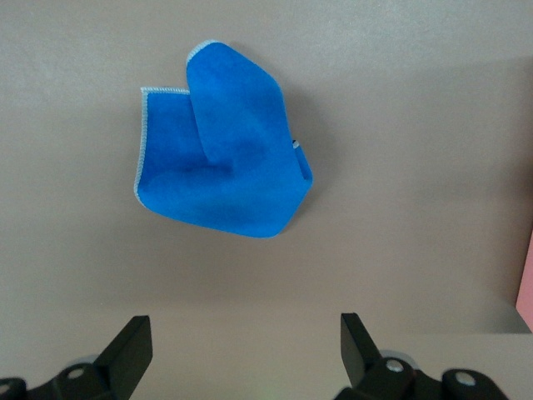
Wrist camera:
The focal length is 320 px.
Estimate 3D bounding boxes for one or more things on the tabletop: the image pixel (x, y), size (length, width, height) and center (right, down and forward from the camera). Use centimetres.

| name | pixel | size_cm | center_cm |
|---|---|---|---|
| blue cloth | [221, 153] | [19.1, 18.1, 6.0] | [-4.7, -5.3, 33.0] |

